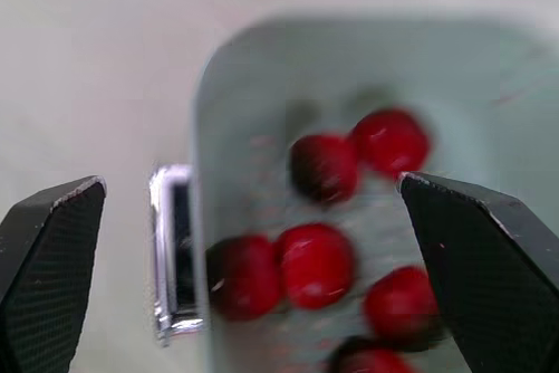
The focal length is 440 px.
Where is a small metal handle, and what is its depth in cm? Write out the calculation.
Position in the image: (171, 252)
Edge pixels: (167, 166), (179, 333)
Apparent size = √((179 − 167)² + (333 − 166)²) = 167 px
True size ≈ 4.8 cm
Depth = focal length × true size ÷ apparent size = 440 × 4.8 ÷ 167 = 12.6 cm
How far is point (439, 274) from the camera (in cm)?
8.8
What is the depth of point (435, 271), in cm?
8.9
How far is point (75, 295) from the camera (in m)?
0.080
